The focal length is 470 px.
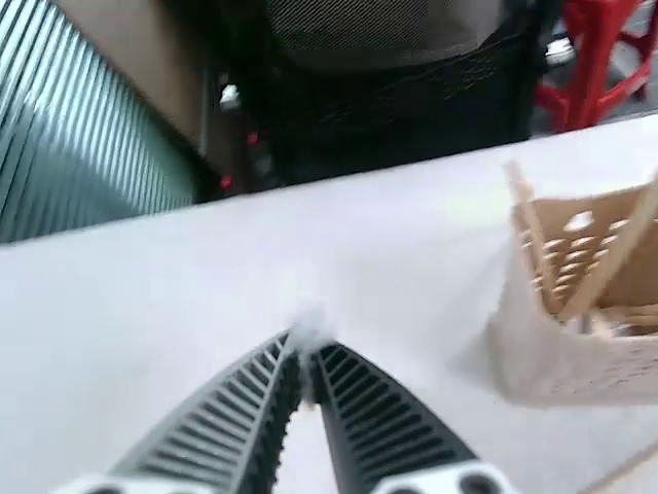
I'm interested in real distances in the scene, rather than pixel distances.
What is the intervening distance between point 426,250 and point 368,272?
0.156ft

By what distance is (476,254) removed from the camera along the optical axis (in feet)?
1.162

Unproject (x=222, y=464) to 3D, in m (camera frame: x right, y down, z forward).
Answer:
(-0.017, 0.039, 0.082)

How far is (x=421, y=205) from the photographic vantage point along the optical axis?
0.378 metres

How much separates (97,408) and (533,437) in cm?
30.4

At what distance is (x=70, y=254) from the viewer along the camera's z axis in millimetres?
397

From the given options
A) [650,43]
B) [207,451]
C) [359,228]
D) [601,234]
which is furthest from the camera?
[650,43]

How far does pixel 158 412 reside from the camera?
1.114 feet

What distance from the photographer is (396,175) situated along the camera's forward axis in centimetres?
39.4

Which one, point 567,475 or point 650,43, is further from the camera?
point 650,43

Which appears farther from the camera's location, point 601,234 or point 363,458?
point 601,234

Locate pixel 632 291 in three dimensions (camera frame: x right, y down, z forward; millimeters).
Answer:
(205, 32, 307)

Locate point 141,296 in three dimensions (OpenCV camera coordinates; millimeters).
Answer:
(-142, 44, 376)

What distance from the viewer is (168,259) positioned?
0.384 meters

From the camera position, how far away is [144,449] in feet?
0.270

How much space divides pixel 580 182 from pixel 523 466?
241mm

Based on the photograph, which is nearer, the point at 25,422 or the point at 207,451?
the point at 207,451

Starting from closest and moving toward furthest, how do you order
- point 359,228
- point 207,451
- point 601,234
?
point 207,451
point 601,234
point 359,228

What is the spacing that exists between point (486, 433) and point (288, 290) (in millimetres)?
169

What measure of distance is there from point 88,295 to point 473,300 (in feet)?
0.991

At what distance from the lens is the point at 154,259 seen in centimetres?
38.6

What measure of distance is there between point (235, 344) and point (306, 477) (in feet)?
0.343

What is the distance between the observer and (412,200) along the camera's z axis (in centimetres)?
38.1
